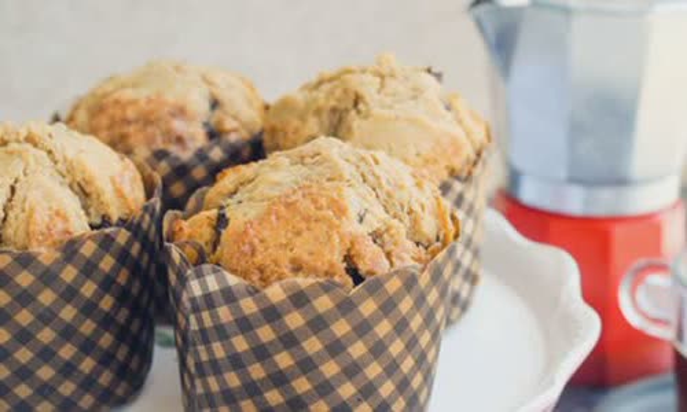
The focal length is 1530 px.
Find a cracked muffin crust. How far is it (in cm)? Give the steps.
Location: (320, 217)
Edges: (175, 223), (449, 212)
Size in the image = √((449 - 175)² + (223 - 212)²) = 274 px
True size ≈ 6.8 cm
Depth = focal length × true size / size in the image = 1530 × 6.8 / 274 = 38.0 cm
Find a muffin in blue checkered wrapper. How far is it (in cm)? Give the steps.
Location: (401, 135)
Edges: (319, 77), (484, 203)
Size in the image = √((484 - 319)² + (203 - 77)²) = 208 px
True size ≈ 6.0 cm
Depth = focal length × true size / size in the image = 1530 × 6.0 / 208 = 44.1 cm
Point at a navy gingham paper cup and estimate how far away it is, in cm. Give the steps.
Location: (470, 232)
Edges: (455, 322), (484, 151)
Size in the image = √((484 - 455)² + (322 - 151)²) = 173 px
True size ≈ 5.1 cm
Depth = focal length × true size / size in the image = 1530 × 5.1 / 173 = 45.1 cm
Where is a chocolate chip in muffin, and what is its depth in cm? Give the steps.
Location: (220, 225)
Edges: (215, 249), (224, 208)
Size in the image = √((224 - 215)² + (249 - 208)²) = 42 px
True size ≈ 1.1 cm
Depth = focal length × true size / size in the image = 1530 × 1.1 / 42 = 40.1 cm
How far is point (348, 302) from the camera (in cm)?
36.2
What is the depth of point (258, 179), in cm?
39.2
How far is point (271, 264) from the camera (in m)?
0.370
